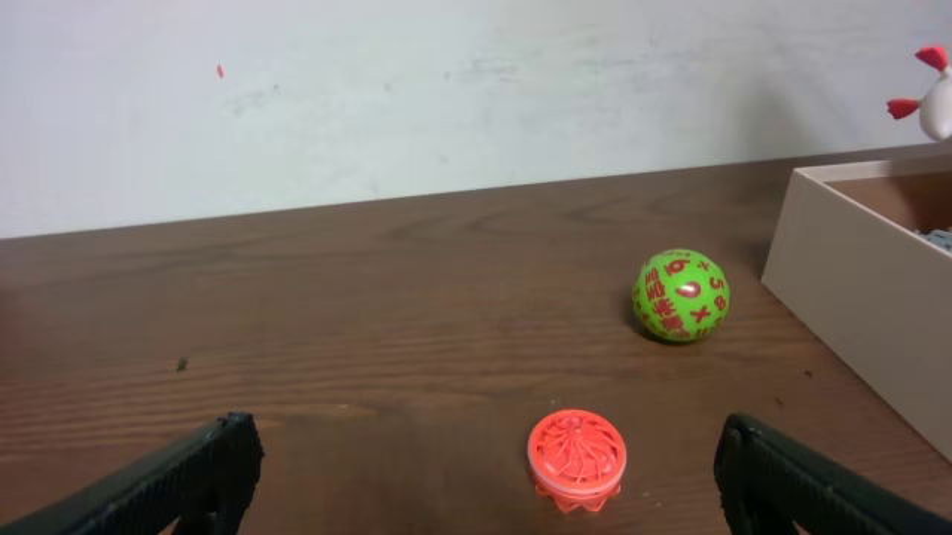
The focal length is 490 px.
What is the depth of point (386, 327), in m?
0.393
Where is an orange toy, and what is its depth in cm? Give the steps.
Position in the image: (576, 445)
Opposite edges: (577, 409), (577, 506)
Size in pixels = 506 - 409 = 97 px
Actual size ~ 5.2 cm
Distance from the camera = focal length * actual size / size in pixels = 490 * 5.2 / 97 = 26.3 cm
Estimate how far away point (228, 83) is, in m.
0.507
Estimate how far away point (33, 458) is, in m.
0.304
